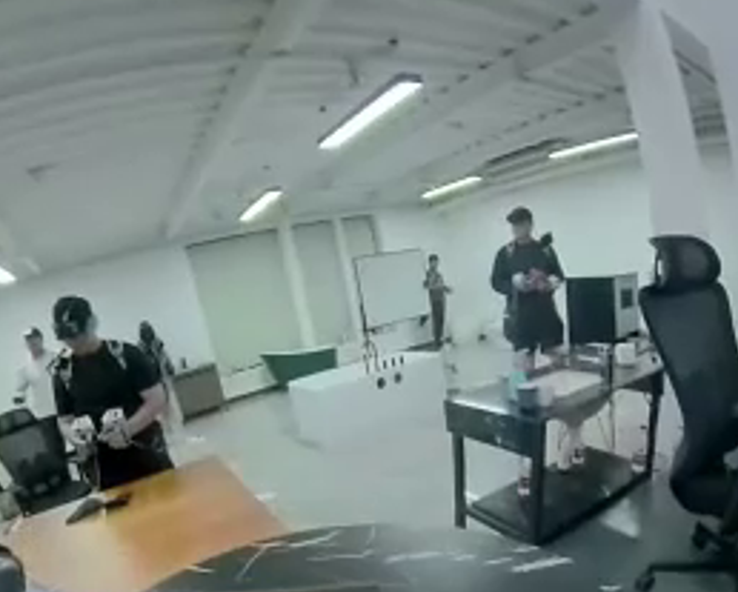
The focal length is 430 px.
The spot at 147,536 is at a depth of 116 centimeters.
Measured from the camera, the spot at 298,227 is 597 centimeters away.
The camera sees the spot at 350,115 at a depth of 334 centimeters.
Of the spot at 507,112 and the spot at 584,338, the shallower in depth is the spot at 584,338.
